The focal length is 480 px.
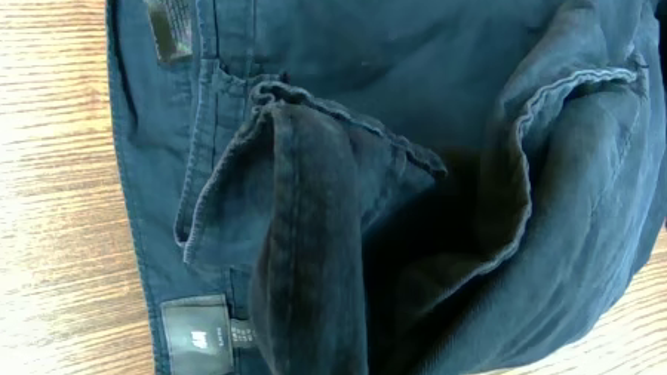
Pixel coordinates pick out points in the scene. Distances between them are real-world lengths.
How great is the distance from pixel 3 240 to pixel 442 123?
217 millimetres

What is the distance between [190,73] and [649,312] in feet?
1.283

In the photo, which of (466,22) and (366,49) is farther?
(466,22)

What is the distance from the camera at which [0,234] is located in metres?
0.200

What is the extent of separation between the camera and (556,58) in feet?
0.673

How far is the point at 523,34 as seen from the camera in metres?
0.295

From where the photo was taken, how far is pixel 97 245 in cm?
21.5

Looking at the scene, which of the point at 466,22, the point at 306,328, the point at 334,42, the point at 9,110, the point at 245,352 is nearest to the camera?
the point at 306,328

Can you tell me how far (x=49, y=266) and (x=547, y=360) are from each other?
32.1 cm

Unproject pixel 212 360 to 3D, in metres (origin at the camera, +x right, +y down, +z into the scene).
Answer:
(-0.057, 0.082, 0.226)

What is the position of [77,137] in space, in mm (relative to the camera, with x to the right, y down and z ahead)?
(-110, -22, 208)

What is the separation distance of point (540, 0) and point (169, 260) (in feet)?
0.869

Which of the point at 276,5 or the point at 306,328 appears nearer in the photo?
the point at 306,328

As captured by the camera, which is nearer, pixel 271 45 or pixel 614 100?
pixel 614 100

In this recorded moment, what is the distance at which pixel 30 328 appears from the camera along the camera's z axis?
0.679 feet

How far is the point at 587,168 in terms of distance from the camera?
18.4 cm

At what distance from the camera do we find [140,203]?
218 mm

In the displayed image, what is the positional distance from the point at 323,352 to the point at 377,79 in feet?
0.663

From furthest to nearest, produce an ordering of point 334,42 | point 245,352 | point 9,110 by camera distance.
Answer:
1. point 334,42
2. point 245,352
3. point 9,110

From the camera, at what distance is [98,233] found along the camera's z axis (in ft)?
0.704

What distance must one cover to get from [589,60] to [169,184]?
196 mm

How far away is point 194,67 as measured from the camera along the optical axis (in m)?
0.219

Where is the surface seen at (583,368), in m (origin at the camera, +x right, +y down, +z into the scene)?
(0.189, 0.137, 0.356)
